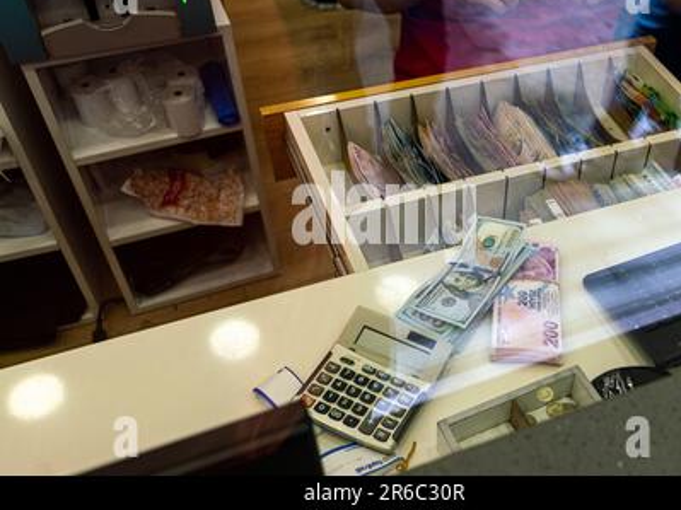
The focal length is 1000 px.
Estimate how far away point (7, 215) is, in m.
1.83
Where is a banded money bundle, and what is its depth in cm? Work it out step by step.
Position in the image: (470, 280)
Edges: (424, 326), (523, 226)
Apparent size = sqrt((523 - 424)**2 + (326 - 226)**2) = 141 px
Actual size ~ 15.3 cm
Depth = focal length * actual size / apparent size = 1000 * 15.3 / 141 = 108.5 cm
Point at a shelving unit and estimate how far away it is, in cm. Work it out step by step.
Position in the image: (108, 149)
Edges: (104, 53), (210, 289)
Apparent size = sqrt((210 - 104)**2 + (289 - 53)**2) = 259 px
Actual size ~ 48.7 cm
Depth = focal length * actual size / apparent size = 1000 * 48.7 / 259 = 188.0 cm
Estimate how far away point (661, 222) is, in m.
1.14
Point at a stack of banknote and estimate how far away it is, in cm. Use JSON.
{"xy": [596, 193], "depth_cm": 127.2}
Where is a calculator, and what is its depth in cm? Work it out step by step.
Position in the image: (374, 381)
Edges: (326, 428), (424, 331)
Apparent size = sqrt((424 - 326)**2 + (428 - 331)**2) = 138 px
Actual size ~ 13.8 cm
Depth = focal length * actual size / apparent size = 1000 * 13.8 / 138 = 100.0 cm
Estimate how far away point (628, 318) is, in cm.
103.3
